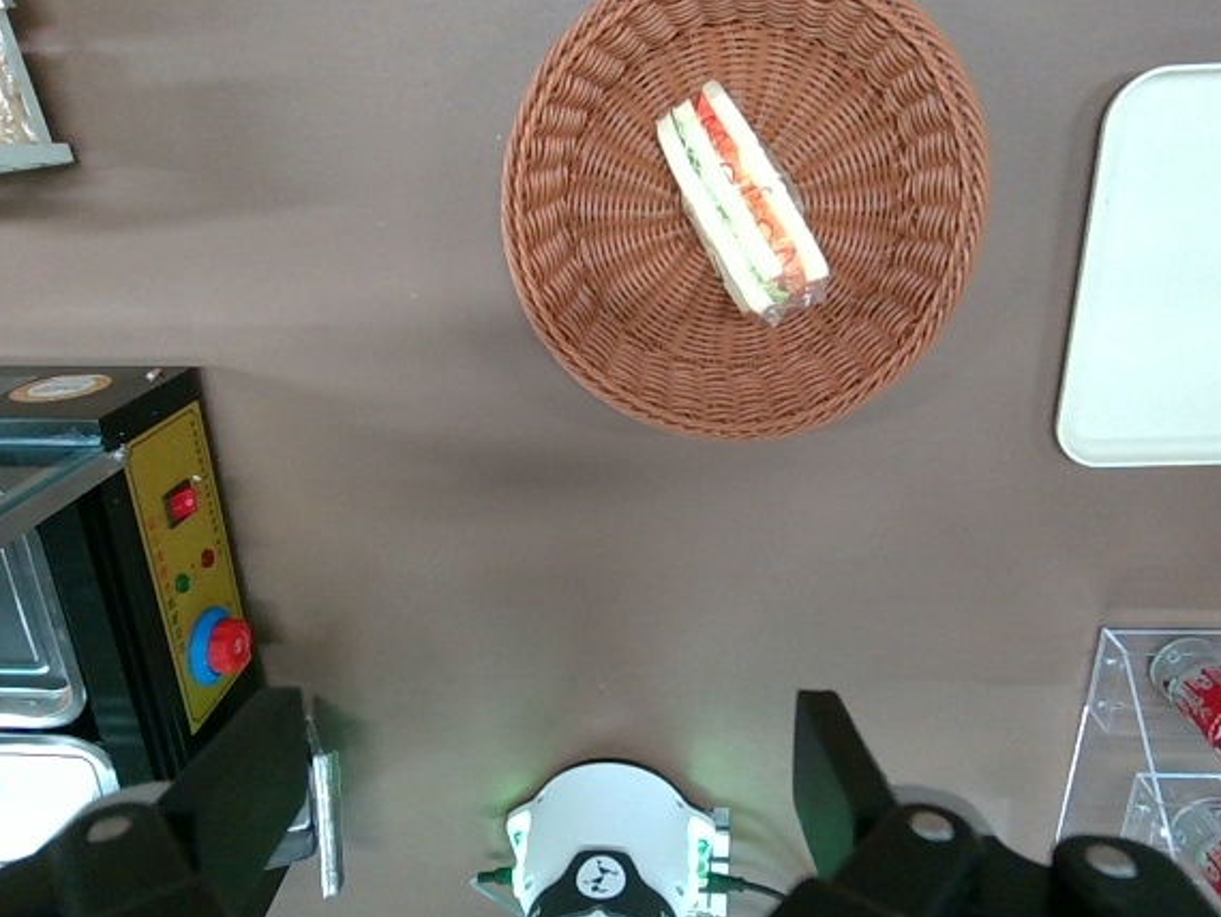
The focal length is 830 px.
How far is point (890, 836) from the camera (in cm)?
10.2
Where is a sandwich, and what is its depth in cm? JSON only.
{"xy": [742, 202], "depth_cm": 46.6}
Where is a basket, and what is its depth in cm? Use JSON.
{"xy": [592, 273], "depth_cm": 56.5}
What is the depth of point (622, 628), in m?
0.68
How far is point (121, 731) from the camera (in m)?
0.57
